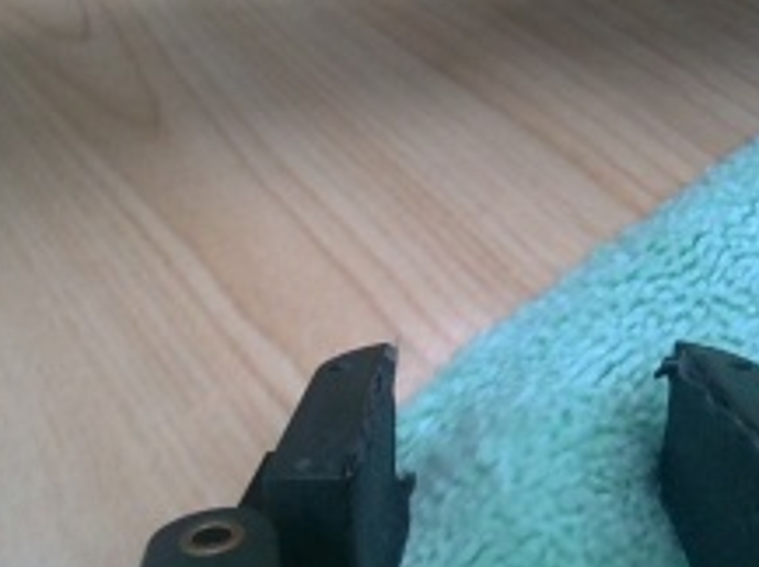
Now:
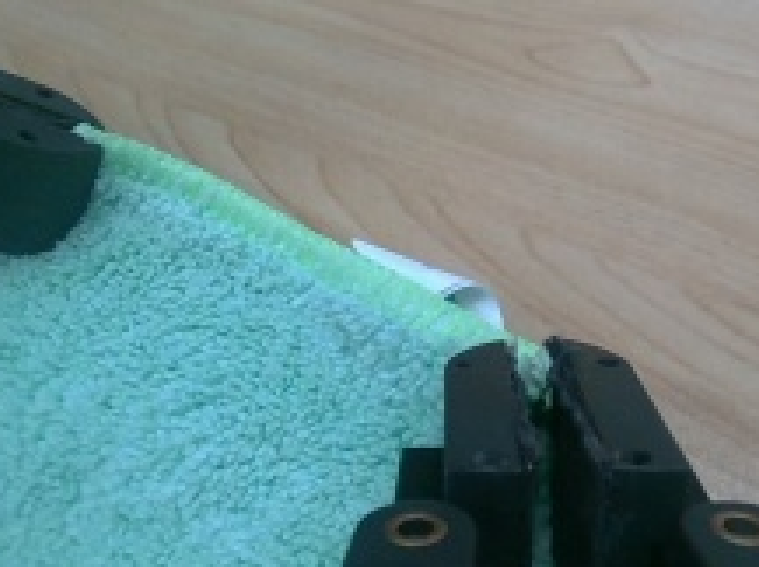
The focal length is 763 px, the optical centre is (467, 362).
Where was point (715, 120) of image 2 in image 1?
out of view
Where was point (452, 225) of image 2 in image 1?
out of view
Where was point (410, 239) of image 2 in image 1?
out of view
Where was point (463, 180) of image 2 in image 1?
out of view
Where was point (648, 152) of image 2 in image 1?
out of view
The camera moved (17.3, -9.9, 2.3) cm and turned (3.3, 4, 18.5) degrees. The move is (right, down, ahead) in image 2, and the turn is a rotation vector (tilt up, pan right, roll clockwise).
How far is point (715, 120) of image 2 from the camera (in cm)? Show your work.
In image 1: out of view, so can't triangulate
Estimated depth ≈ 15.8 cm
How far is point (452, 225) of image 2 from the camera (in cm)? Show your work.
In image 1: out of view, so can't triangulate
Estimated depth ≈ 15.4 cm
